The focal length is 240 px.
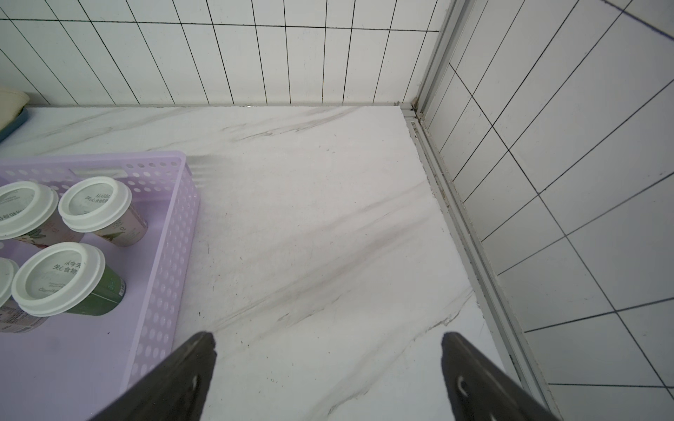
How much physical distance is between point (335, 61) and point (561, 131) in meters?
0.407

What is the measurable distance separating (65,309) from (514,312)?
1.873 ft

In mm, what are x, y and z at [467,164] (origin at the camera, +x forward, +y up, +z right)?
(457, 84, 271)

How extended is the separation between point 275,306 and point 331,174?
23.2cm

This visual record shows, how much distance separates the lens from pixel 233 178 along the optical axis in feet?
1.369

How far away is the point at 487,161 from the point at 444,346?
16.17 inches

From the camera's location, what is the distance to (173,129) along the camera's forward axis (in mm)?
474

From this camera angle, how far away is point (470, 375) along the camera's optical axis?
7.7 centimetres

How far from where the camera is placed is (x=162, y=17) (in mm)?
438

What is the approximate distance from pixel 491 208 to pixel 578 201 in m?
0.126

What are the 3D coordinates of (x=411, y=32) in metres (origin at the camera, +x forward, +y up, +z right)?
(0.479, 0.338, 0.172)

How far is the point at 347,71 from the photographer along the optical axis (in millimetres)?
526

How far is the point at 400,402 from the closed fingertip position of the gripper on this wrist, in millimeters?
239

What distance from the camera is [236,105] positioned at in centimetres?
56.5

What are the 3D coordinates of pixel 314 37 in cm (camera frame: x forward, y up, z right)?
(47.5, 32.5, -2.7)

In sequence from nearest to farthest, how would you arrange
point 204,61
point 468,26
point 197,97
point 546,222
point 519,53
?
point 546,222, point 519,53, point 468,26, point 204,61, point 197,97

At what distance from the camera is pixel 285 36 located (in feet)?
1.547

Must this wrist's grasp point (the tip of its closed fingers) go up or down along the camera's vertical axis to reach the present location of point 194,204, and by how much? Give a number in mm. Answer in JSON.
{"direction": "up", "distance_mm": 59}

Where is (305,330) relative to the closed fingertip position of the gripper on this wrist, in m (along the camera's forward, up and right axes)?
(0.201, -0.090, -0.028)

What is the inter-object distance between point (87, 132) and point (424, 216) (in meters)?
0.654

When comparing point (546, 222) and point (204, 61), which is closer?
point (546, 222)

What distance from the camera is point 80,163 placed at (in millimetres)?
313

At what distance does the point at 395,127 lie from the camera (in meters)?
0.519

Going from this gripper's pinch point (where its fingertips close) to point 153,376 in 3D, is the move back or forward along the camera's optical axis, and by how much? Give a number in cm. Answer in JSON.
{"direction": "back", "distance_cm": 2.6}

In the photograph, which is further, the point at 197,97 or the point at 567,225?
the point at 197,97

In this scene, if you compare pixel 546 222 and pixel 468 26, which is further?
pixel 468 26

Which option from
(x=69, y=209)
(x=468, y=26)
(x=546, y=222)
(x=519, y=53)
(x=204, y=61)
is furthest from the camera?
(x=204, y=61)
